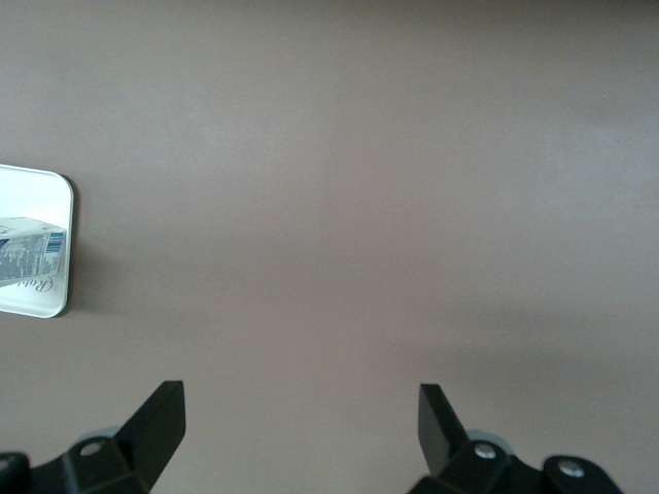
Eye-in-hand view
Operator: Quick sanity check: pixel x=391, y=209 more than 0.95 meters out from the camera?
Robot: no
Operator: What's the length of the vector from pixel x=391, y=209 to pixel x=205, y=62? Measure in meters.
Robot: approximately 0.329 meters
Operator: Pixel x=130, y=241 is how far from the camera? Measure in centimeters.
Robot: approximately 58.8 centimeters
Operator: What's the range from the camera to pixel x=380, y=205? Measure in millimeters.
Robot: approximately 557 millimeters
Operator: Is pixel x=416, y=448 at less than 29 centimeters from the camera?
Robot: no
